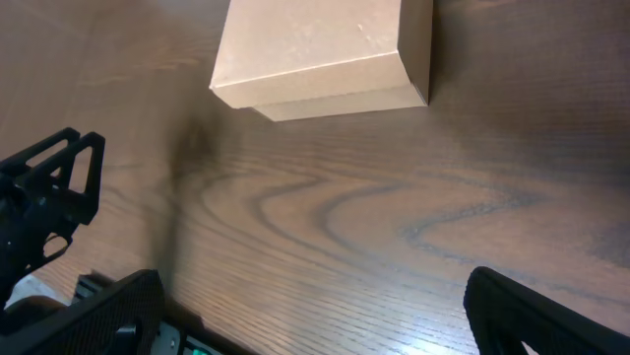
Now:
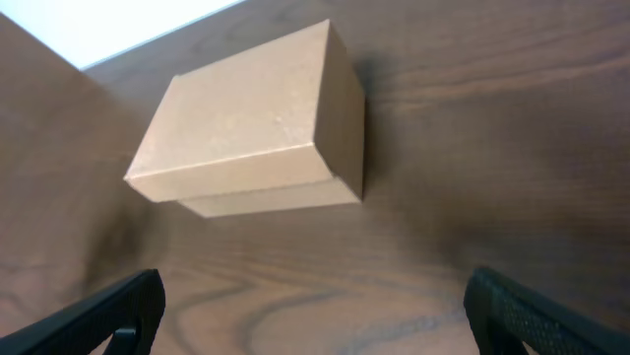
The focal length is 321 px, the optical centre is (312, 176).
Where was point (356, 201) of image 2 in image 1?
[423, 105]
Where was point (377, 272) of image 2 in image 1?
[441, 168]
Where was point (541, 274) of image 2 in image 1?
[598, 170]
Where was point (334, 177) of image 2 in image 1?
[410, 83]
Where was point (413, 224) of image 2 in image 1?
[478, 126]
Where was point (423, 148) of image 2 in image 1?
[495, 50]
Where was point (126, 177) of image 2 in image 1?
[211, 87]
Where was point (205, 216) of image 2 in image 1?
[274, 120]
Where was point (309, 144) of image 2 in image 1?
[394, 52]
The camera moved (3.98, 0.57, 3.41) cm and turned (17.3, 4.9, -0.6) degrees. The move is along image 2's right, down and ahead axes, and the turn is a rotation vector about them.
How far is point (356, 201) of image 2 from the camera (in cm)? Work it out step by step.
In image 1: (423, 105)
Lens distortion: small
Corrected for the turn = (423, 105) rotated by (-17.3, -4.9, 0.6) degrees = (391, 205)
Parallax in x = 391 - 356 = 35 px
Pixels from centre = 391 - 312 = 79 px
Depth = (focal length · move right - pixels from centre · move ahead) / parallax = (321 · 3.98 - 79 · 3.41) / 35 = (1277.58 - 269.39) / 35 = 1008.19 / 35 = 28.8 cm
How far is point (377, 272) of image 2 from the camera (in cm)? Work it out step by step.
In image 1: (441, 168)
Lens distortion: small
Corrected for the turn = (441, 168) rotated by (-17.3, -4.9, 0.6) degrees = (414, 267)
Parallax in x = 414 - 377 = 37 px
Pixels from centre = 414 - 312 = 102 px
Depth = (focal length · move right - pixels from centre · move ahead) / parallax = (321 · 3.98 - 102 · 3.41) / 37 = (1277.58 - 347.82) / 37 = 929.76 / 37 = 25.1 cm
